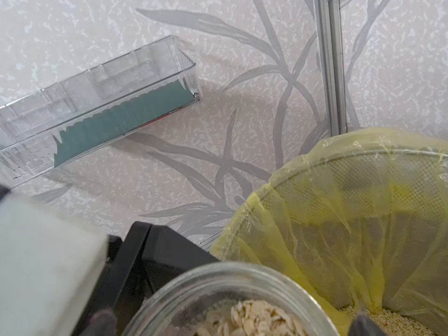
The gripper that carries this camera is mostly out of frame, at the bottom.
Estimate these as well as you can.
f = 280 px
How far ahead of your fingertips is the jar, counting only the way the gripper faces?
15 millimeters.
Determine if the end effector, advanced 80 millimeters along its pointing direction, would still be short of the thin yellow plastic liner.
Yes.
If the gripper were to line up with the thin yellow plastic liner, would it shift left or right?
Right.
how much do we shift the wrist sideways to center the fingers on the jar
Left 4 millimeters.
